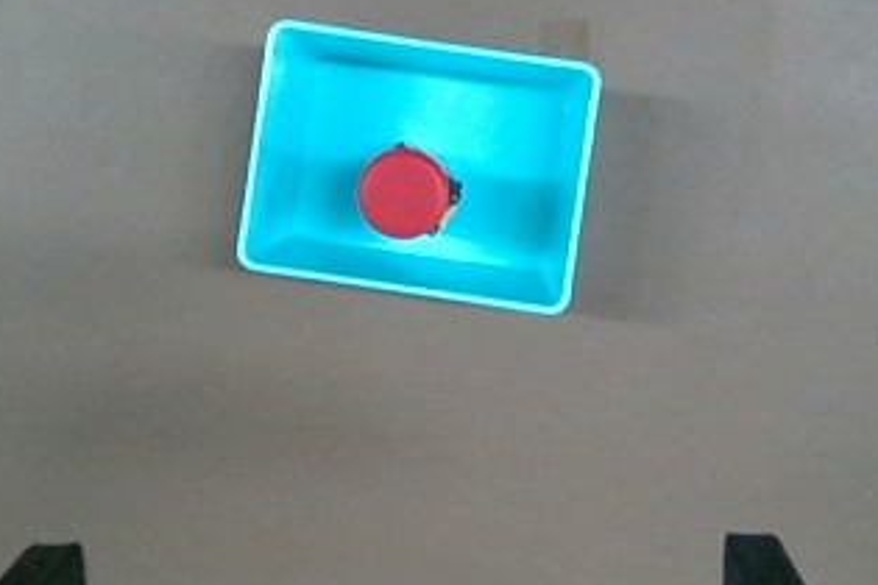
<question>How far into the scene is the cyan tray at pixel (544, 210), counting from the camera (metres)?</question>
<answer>0.535 metres</answer>
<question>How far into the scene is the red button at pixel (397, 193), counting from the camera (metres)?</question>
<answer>0.459 metres</answer>
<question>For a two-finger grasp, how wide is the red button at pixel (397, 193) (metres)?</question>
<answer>0.040 metres</answer>
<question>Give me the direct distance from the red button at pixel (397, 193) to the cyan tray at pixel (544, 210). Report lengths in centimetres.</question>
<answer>10.2 centimetres</answer>
